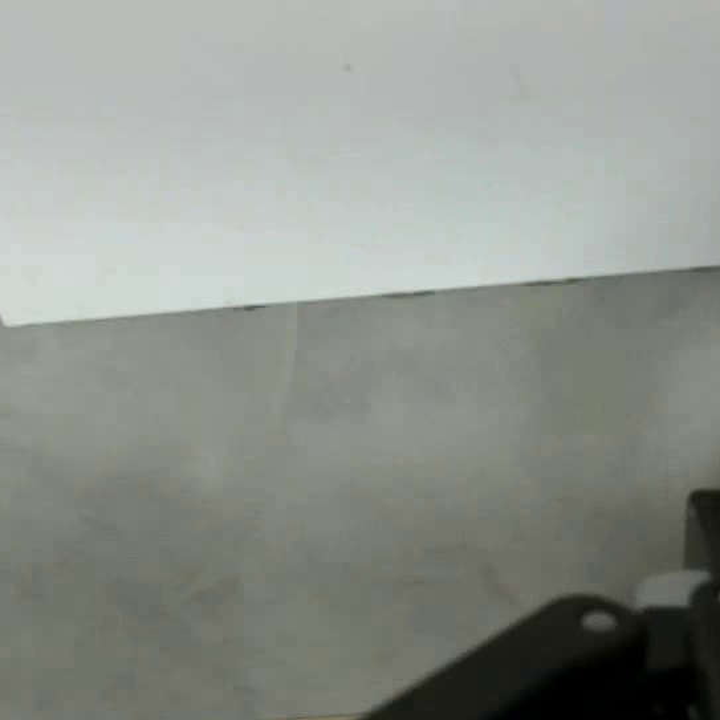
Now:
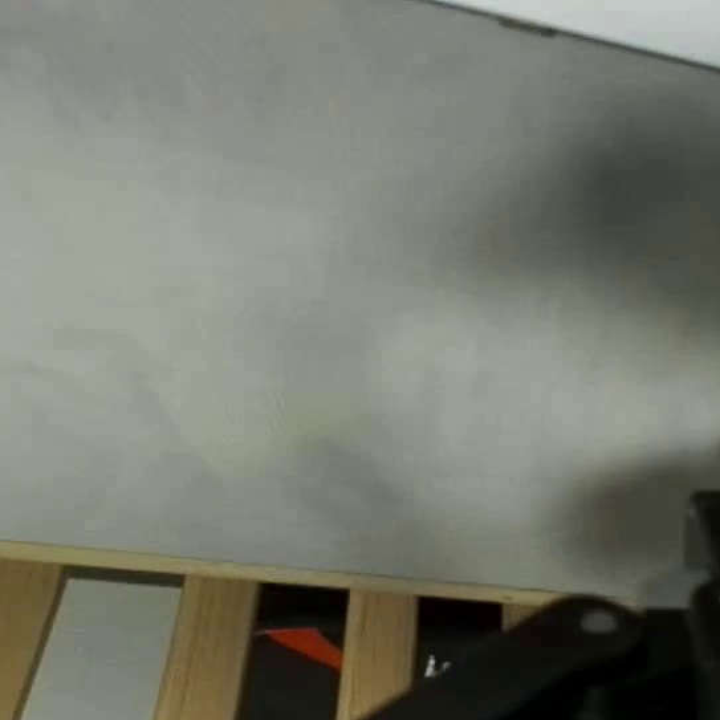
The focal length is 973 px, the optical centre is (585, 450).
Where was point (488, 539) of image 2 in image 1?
out of view
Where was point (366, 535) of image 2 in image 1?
hidden
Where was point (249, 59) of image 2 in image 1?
[532, 342]
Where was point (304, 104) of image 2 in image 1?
[573, 360]
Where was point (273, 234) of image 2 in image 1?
[566, 450]
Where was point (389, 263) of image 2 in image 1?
[651, 450]
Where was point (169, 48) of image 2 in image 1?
[480, 350]
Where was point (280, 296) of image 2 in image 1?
[577, 492]
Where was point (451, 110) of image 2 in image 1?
[675, 336]
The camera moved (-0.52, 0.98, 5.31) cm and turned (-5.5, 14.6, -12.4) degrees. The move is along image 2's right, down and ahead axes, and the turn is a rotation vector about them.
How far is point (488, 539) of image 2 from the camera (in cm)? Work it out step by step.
Match in image 1: out of view, so can't triangulate
Depth ≈ 24.9 cm
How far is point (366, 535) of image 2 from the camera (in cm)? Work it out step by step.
Match in image 1: hidden, so can't triangulate
Depth ≈ 24.2 cm
